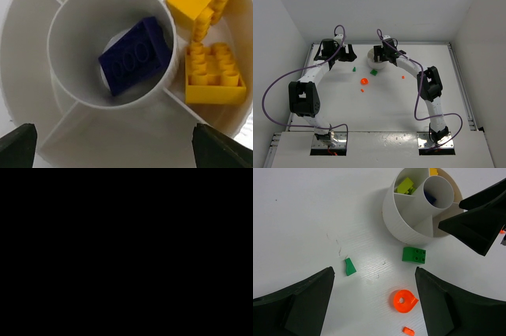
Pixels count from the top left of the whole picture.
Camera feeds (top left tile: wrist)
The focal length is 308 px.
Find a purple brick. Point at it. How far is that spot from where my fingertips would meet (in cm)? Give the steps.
Where the fingertips would meet: pixel (113, 130), depth ≈ 14.9 cm
Purple brick: pixel (134, 56), depth ≈ 19.7 cm
Ahead = object depth - fingertip depth = 19.7 - 14.9 = 4.8 cm
Right of the fingertips ≈ 1.2 cm
Down from the fingertips ≈ -4.1 cm
Straight-line distance = √(ahead² + right² + down²) = √(4.8² + 1.2² + (-4.1)²) = 6.4 cm
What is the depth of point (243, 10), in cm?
17.0
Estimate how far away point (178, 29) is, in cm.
20.1
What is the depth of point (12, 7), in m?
0.18
